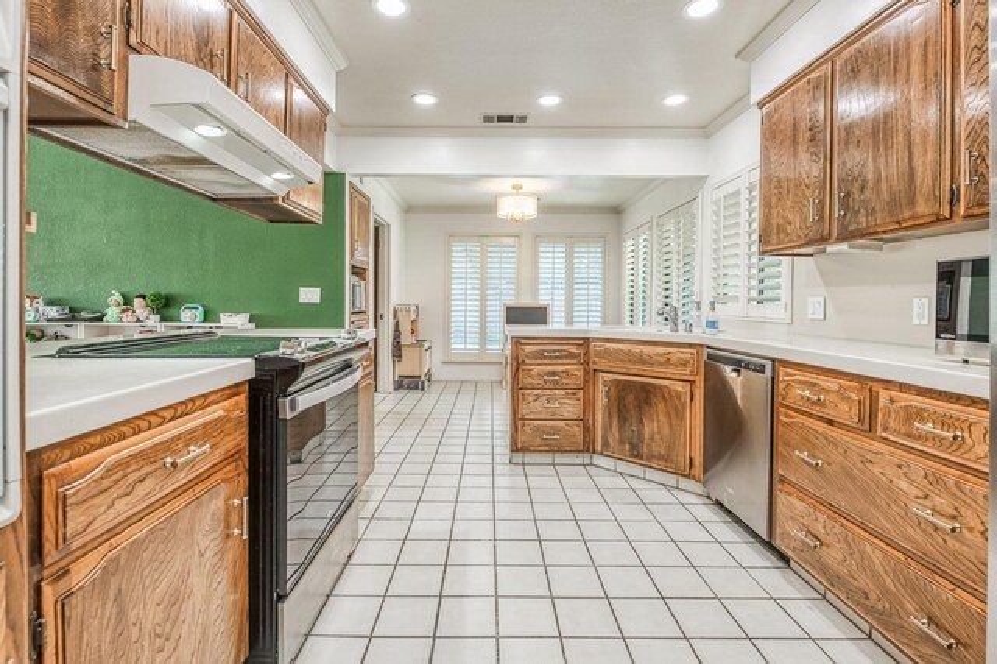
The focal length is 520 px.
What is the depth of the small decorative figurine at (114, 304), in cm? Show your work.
Opposite edges: (117, 291), (111, 322)
Physical size ≈ 23.5 cm
Apparent size = sqrt((117 - 111)^2 + (322 - 291)^2) = 32 px
Distance = focal length * physical size / apparent size = 520 * 23.5 / 32 = 381.9 cm
